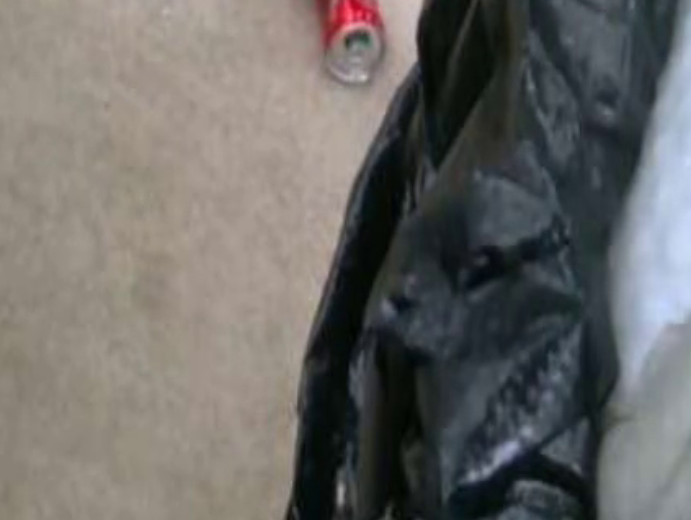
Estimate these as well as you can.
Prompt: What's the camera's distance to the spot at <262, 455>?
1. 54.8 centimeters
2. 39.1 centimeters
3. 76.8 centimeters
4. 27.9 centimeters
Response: 1.

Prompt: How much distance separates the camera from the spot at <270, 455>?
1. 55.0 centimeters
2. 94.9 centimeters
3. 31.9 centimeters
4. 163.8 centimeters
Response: 1.

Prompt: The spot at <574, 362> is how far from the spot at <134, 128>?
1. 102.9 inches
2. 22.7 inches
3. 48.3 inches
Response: 2.

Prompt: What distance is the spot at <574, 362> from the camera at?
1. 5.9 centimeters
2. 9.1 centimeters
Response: 2.

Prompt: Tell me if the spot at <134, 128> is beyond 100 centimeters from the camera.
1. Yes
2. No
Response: 2.

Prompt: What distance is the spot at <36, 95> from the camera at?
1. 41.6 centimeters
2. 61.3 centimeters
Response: 2.

